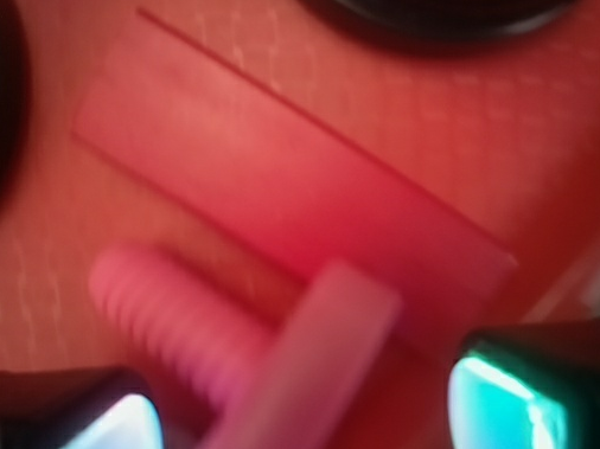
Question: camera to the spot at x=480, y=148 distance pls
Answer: About 91mm.

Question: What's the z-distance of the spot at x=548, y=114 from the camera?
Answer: About 91mm.

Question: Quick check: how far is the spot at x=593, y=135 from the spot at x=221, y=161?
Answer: About 90mm.

